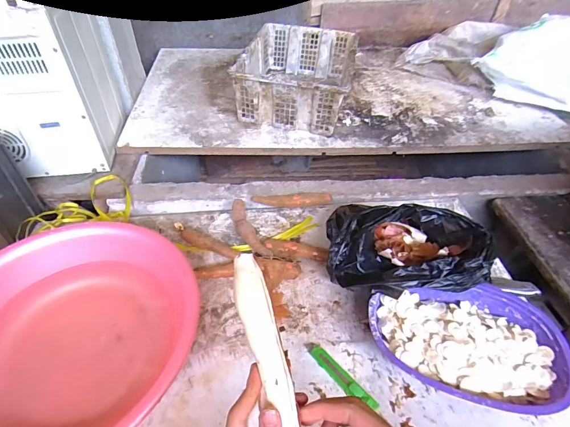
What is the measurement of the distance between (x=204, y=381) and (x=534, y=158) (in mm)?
1208

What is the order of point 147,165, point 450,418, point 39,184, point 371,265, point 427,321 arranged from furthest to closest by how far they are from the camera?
point 147,165 → point 39,184 → point 371,265 → point 427,321 → point 450,418

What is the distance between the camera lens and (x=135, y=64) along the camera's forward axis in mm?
1155

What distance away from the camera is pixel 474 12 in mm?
1602

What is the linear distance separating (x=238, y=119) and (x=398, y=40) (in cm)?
99.5

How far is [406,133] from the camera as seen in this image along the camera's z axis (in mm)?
1080

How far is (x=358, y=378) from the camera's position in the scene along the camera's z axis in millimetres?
574

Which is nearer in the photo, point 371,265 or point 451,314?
point 451,314

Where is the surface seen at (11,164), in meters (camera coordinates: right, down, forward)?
(-0.599, -0.108, 0.715)

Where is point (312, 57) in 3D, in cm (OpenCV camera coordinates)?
(10.2, -59.6, 130.2)

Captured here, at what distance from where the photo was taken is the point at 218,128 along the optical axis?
3.363ft

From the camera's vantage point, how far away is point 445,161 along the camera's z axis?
160.9cm

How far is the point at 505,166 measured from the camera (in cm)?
131.4

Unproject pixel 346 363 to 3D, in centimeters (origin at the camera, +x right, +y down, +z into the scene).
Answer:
(10.3, 25.8, 58.8)

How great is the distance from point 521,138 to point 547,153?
0.325 feet

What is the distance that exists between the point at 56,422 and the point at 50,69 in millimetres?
655

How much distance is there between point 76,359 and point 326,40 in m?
1.233

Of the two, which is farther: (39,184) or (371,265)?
(39,184)

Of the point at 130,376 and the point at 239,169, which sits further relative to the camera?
the point at 239,169

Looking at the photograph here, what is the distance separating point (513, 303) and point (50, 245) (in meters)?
0.851

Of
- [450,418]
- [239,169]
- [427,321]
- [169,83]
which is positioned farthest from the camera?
[239,169]

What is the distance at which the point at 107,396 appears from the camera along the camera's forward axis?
524mm

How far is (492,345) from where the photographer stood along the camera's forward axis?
0.584 m
